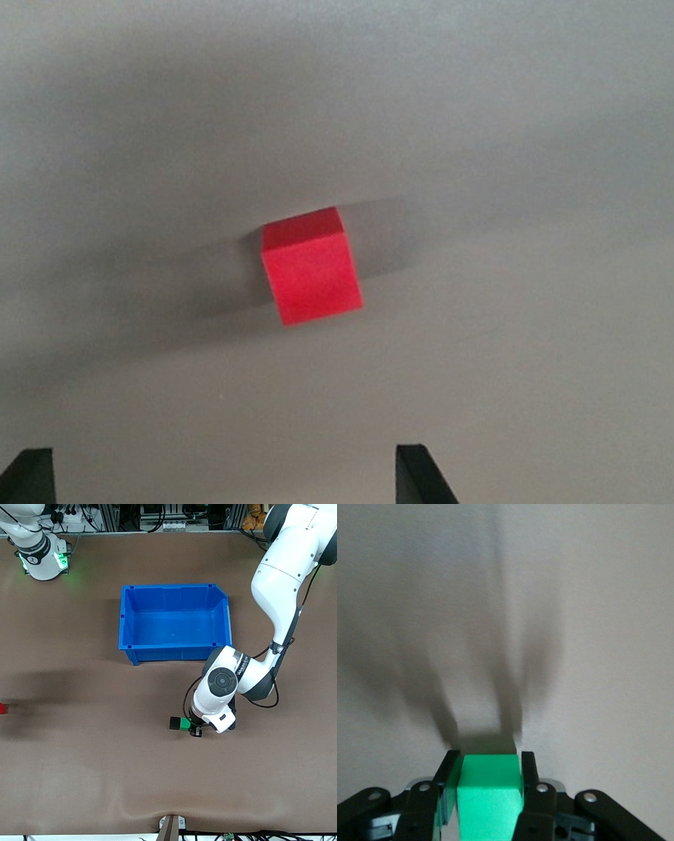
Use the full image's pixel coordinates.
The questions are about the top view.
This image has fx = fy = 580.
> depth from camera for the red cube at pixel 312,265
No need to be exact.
~24 centimeters
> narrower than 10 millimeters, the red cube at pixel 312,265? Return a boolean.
False
